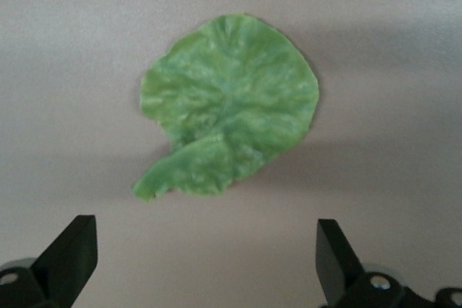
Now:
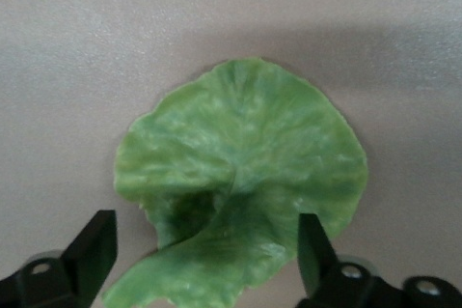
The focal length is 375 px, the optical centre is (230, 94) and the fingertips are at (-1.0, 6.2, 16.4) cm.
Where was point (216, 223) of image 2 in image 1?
[212, 132]
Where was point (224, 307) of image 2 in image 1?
[218, 191]
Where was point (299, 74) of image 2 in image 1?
[270, 25]
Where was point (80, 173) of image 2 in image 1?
[115, 98]
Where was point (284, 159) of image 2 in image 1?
[260, 87]
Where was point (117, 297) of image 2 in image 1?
[142, 187]
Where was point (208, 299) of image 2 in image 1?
[207, 186]
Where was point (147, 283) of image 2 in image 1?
[163, 175]
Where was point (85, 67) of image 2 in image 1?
[117, 22]
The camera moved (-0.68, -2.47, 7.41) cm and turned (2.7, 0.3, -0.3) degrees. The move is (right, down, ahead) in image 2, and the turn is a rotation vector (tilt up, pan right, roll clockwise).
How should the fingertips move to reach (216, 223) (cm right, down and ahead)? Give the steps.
Same point in image 1: (212, 132)
Lens distortion: small
Corrected for the turn = (212, 132) rotated by (-2.7, -0.3, 0.3) degrees = (210, 150)
Disparity in y = 150 - 223 = -73 px
Pixels from centre = 150 - 94 = 56 px
Depth = (focal length · move down - pixels from centre · move ahead) / disparity = (375 · (-2.47) - 56 · 7.41) / (-73) = (-926.25 - 414.96) / (-73) = -1341.21 / (-73) = 18.4 cm
Right of the camera = (x - centre x) · depth / focal length = (216 - 230) · 18.4 / 375 = -0.7 cm
Down from the camera = (y - centre y) · depth / focal length = (223 - 94) · 18.4 / 375 = 6.3 cm
Offset = (right, down, depth) - fingertips = (-0.7, 6.3, 18.4) - (-1.0, 6.2, 16.4) = (0.3, 0.1, 2.0) cm
Between the fingers? no
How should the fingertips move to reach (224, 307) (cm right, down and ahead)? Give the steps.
Same point in image 1: (218, 191)
Lens distortion: small
Corrected for the turn = (218, 191) rotated by (-2.7, -0.3, 0.3) degrees = (215, 210)
Disparity in y = 210 - 307 = -97 px
Pixels from centre = 210 - 94 = 116 px
Depth = (focal length · move down - pixels from centre · move ahead) / disparity = (375 · (-2.47) - 116 · 7.41) / (-97) = (-926.25 - 859.56) / (-97) = -1785.81 / (-97) = 18.4 cm
Right of the camera = (x - centre x) · depth / focal length = (224 - 230) · 18.4 / 375 = -0.3 cm
Down from the camera = (y - centre y) · depth / focal length = (307 - 94) · 18.4 / 375 = 10.5 cm
Offset = (right, down, depth) - fingertips = (-0.3, 10.5, 18.4) - (-1.0, 6.2, 16.4) = (0.7, 4.3, 2.0) cm
Between the fingers? no
